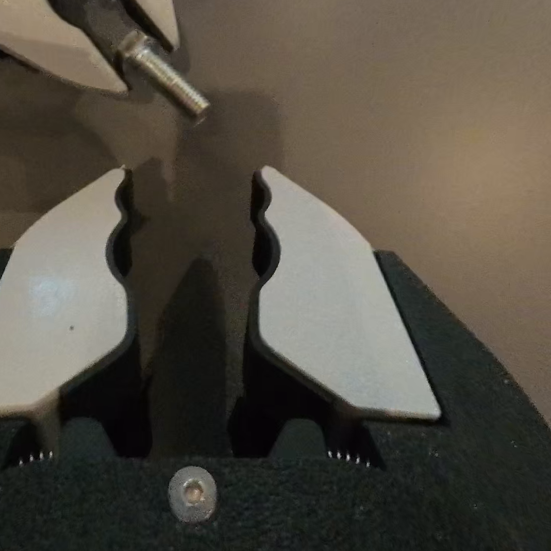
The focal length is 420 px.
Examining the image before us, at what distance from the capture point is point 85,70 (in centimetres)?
12.7

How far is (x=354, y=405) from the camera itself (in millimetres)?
69

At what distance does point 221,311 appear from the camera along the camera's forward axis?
6.51 inches

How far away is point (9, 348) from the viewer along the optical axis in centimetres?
6.5

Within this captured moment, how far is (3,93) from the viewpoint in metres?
0.185

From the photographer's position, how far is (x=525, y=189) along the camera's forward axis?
7.46 inches

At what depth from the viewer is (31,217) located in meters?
0.168

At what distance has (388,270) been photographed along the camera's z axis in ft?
0.304

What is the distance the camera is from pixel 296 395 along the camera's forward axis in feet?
0.238
